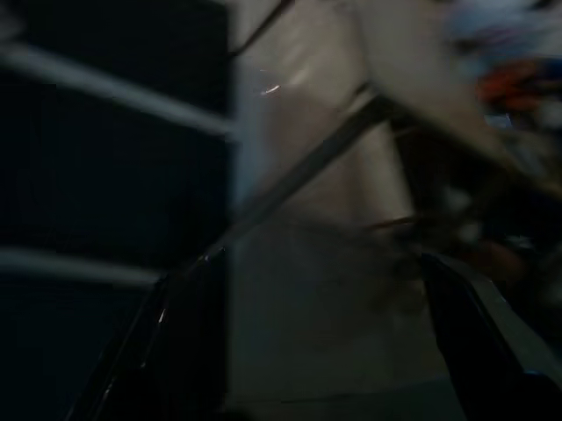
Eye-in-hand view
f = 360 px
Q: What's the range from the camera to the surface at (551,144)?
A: 0.907 m.
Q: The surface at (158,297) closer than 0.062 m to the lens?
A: No.
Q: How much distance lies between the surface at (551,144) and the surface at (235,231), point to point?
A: 0.834 m
